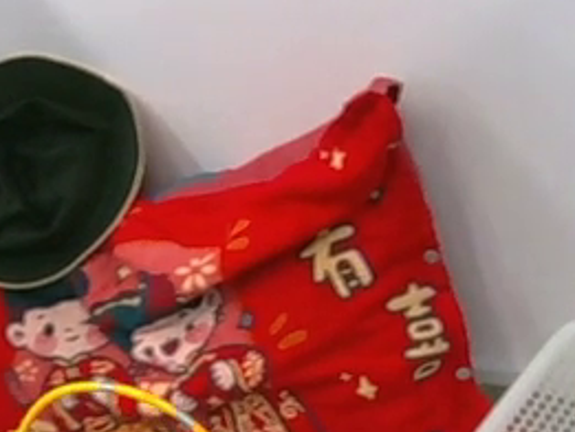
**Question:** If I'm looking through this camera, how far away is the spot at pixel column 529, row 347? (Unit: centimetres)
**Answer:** Around 92.8 centimeters

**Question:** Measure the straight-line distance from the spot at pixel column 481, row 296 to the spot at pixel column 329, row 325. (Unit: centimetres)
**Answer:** Around 21.3 centimeters

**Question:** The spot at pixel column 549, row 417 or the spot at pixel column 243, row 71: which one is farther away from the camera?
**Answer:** The spot at pixel column 243, row 71

